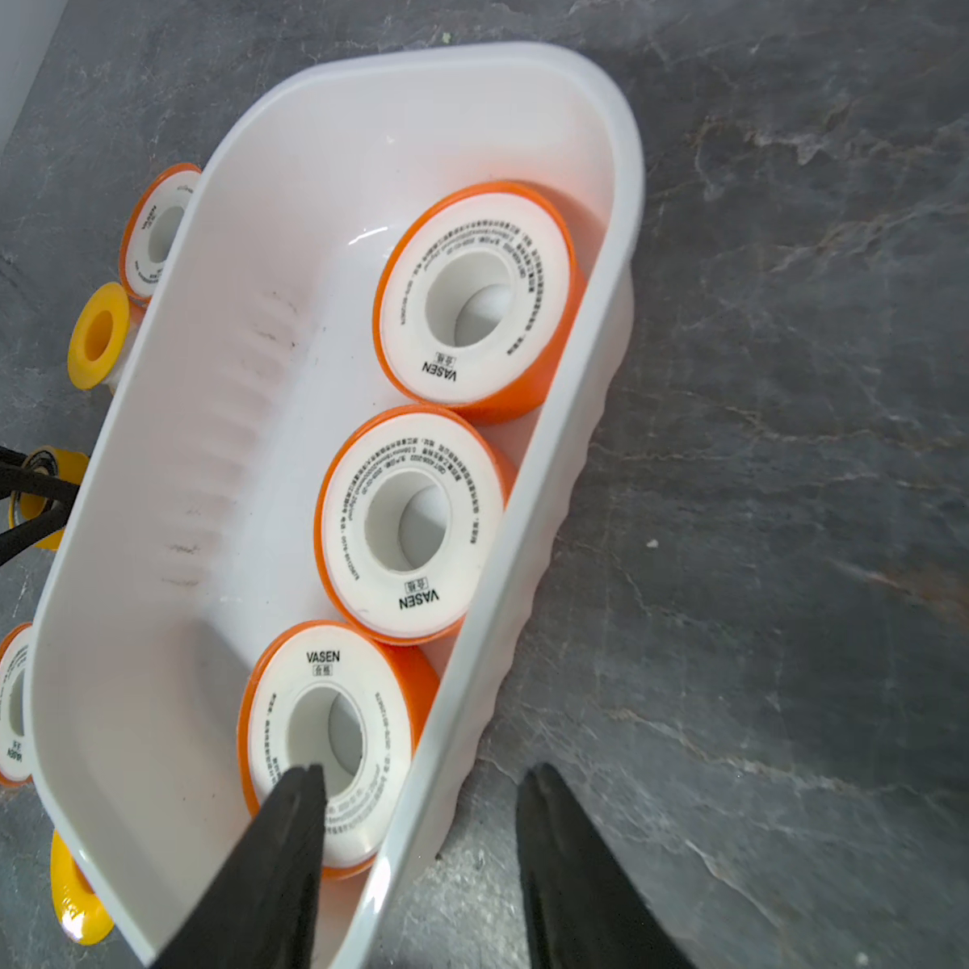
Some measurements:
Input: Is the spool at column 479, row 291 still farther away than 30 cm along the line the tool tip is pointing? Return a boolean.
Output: False
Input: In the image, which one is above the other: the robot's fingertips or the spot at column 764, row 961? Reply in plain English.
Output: In the image, the robot's fingertips are above the spot at column 764, row 961.
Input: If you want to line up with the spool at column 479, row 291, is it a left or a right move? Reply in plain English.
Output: The side of the gripper that the spool at column 479, row 291 is on is the right.
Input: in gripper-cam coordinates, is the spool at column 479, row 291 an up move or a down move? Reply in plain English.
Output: To aim directly at the spool at column 479, row 291, the end effector must shift, in its own camera frame, up.
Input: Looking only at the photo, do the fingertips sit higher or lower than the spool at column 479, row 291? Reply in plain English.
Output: The fingertips are lower in the photo.
